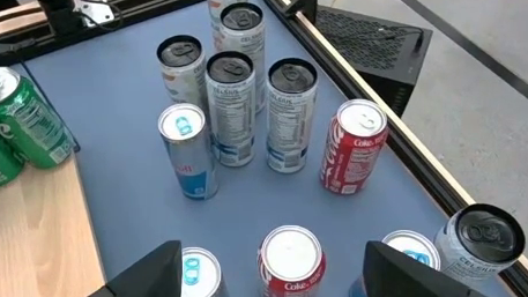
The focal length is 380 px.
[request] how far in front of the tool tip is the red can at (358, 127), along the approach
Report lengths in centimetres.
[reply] 31.0 centimeters
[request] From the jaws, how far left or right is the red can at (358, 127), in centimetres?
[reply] right by 11.2 centimeters
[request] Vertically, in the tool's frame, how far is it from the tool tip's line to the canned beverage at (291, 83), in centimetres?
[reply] up by 2.6 centimeters
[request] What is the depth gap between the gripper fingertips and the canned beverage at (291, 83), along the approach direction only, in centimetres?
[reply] 32.4 centimeters
